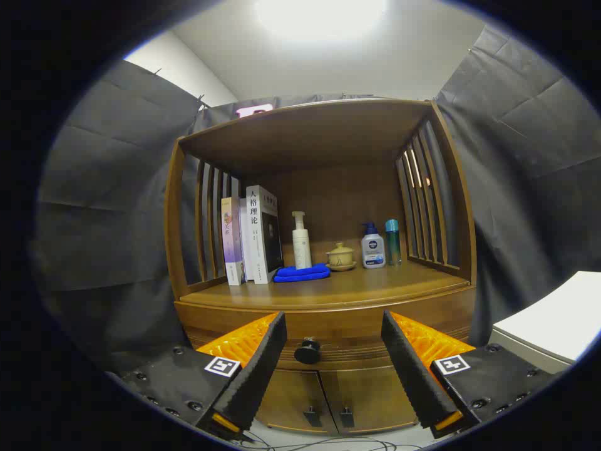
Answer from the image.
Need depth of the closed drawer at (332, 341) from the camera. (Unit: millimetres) 246
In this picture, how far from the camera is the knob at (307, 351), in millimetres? 215
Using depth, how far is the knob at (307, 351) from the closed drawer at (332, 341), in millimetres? 49
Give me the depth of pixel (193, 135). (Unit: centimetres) 35.0
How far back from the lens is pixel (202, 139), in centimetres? 36.9
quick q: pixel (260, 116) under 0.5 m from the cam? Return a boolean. True
